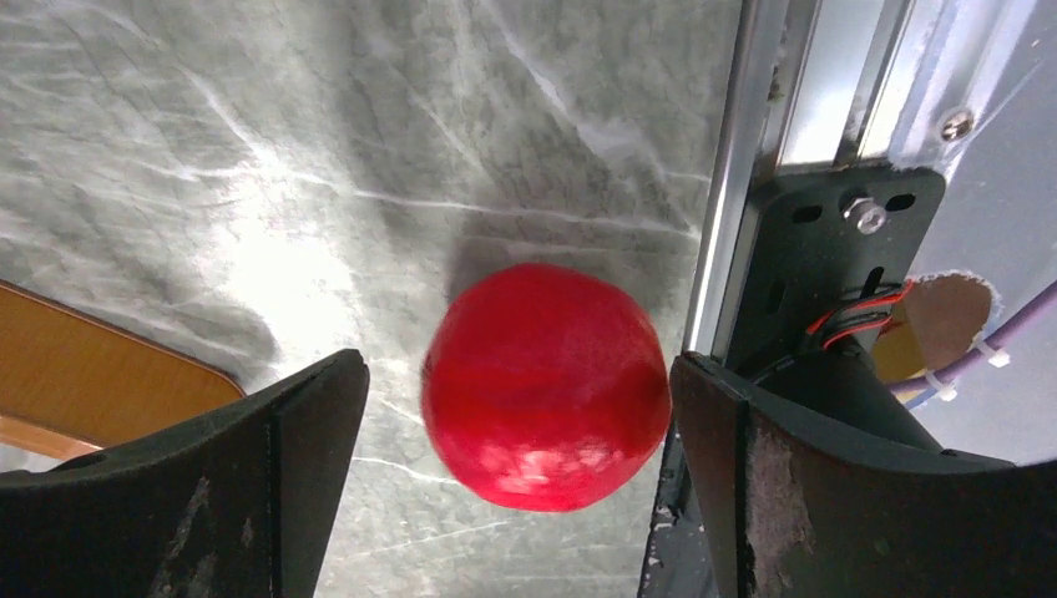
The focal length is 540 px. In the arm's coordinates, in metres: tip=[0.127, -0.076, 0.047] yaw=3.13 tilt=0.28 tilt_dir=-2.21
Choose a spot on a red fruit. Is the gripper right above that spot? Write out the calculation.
Red fruit: at (545, 374)
Spot straight below the gripper: (517, 364)
Error right in the picture ≈ 0.006 m
Error up in the picture ≈ 0.008 m
Picture right, in the arm's axes = (cos(yaw), sin(yaw)) = (cos(3.13), sin(3.13)) = (-1.000, 0.012)
Picture up, in the arm's axes = (-sin(yaw), cos(yaw)) = (-0.012, -1.000)
Move = error right · picture right + error up · picture up = 0.006 · (-1.000, 0.012) + 0.008 · (-0.012, -1.000) = (-0.006, -0.008) m
New position = tip + move = (0.127, -0.076) + (-0.006, -0.008) = (0.121, -0.084) m
Length of the move = √((-0.006)² + (-0.008)²) = 0.010 m
Lined up (within 0.02 m)? 0.010 < 0.02, so yes
